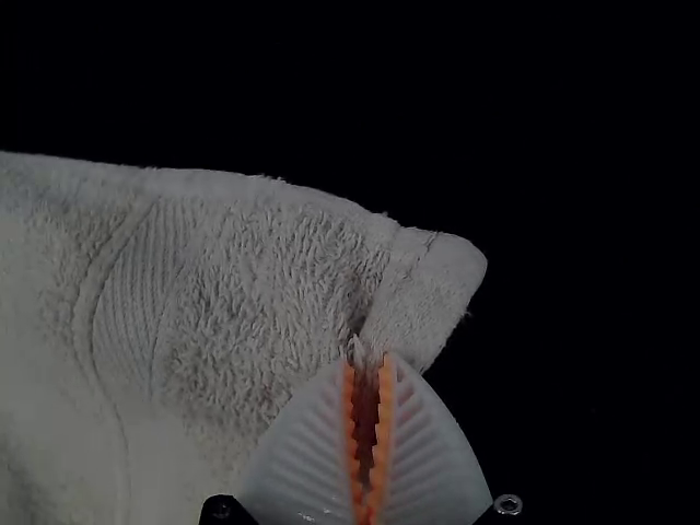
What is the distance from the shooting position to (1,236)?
0.16 metres
